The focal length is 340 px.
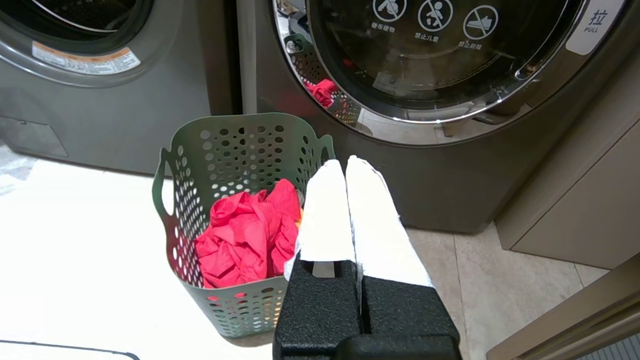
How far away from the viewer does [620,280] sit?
471 mm

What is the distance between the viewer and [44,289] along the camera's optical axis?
28.12 inches

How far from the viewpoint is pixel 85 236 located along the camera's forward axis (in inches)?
31.76

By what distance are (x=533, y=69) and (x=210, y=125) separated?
0.597 metres

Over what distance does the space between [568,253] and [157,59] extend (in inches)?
42.61

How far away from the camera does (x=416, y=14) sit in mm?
548

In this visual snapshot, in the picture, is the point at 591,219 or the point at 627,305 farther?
the point at 591,219

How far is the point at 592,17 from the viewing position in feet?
1.691

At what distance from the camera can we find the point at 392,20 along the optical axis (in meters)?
0.562

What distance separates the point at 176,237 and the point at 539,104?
668 mm

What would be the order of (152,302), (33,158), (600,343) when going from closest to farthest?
(600,343) < (152,302) < (33,158)

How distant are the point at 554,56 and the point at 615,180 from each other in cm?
32.7

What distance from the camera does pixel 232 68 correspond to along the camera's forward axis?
2.393 ft

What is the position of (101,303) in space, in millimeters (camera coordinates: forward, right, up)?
(709, -454, -256)

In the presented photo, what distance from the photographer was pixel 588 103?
2.245ft

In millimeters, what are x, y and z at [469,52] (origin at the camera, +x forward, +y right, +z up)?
(584, 250, 213)

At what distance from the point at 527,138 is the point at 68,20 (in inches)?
43.10

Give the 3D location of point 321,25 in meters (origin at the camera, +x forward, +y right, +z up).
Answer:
(0.581, 0.001, 0.258)

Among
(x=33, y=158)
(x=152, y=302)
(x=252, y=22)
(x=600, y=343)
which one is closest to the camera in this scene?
(x=600, y=343)

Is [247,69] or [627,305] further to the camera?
[247,69]

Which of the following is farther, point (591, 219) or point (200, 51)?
point (591, 219)

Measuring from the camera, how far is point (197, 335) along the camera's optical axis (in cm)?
68.8

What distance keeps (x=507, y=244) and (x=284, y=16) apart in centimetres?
79.5
